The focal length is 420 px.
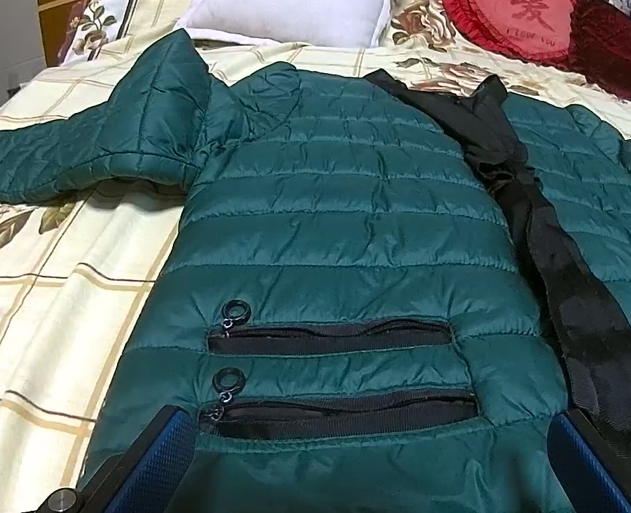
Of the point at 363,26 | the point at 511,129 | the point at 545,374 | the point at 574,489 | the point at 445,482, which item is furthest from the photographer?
the point at 363,26

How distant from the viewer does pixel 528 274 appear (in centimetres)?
20.9

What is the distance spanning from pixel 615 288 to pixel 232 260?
0.22m

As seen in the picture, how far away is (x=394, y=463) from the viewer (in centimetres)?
12.8

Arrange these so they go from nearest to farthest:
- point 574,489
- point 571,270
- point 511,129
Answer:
point 574,489 < point 571,270 < point 511,129

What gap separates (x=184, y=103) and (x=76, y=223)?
11.8 cm

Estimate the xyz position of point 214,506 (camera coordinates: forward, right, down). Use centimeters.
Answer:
(11.8, -3.5, 7.9)

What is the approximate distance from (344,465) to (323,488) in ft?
0.04

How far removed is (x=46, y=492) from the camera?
0.14m

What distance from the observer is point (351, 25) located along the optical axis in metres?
0.70

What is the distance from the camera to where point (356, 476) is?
12.5 centimetres

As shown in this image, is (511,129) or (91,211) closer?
(91,211)

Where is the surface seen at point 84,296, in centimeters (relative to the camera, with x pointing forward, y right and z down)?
(22.4, -13.7, 2.0)

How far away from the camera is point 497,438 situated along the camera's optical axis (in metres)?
0.13

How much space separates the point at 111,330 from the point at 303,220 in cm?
12.1

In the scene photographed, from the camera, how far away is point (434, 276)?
20.3 cm

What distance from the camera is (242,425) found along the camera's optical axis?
5.69 inches

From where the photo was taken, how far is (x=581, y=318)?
0.18 metres

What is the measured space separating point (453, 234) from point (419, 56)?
1.717ft

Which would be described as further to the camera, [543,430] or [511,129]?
[511,129]

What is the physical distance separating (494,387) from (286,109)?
301 millimetres

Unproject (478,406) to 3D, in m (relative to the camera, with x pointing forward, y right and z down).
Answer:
(0.143, 0.060, 0.056)

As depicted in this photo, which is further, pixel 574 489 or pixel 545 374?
pixel 545 374
